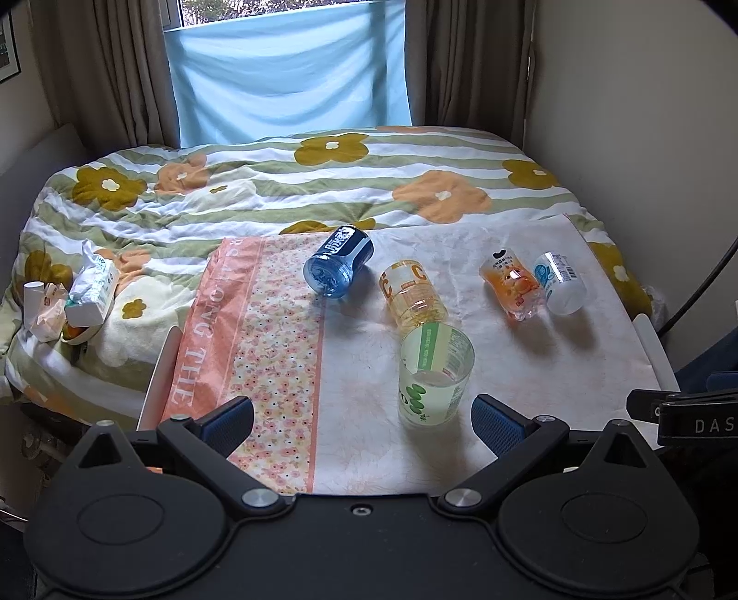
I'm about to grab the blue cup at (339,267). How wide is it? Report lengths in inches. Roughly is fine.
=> Probably around 2 in.
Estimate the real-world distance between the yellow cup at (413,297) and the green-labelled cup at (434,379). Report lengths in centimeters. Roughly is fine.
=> It's about 13 cm.
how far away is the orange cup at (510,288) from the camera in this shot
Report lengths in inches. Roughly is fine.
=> 15 in or so.
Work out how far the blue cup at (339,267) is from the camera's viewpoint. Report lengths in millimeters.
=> It's about 420 mm away.
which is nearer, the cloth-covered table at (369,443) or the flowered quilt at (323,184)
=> The nearer one is the cloth-covered table.
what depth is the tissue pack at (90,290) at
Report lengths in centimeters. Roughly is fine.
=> Looks like 60 cm.
